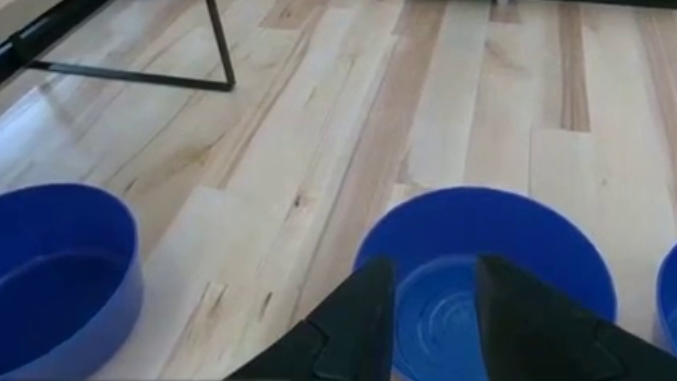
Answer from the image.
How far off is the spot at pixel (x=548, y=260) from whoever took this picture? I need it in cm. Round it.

Roughly 27 cm.

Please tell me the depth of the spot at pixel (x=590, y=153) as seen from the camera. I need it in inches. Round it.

It's roughly 14 in from the lens.

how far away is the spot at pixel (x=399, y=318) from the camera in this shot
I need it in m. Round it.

Its depth is about 0.28 m.

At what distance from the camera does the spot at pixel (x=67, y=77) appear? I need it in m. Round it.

The camera is 0.49 m from the spot at pixel (x=67, y=77).

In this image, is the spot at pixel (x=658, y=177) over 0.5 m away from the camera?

No.

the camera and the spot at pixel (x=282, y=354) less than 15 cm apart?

Yes.

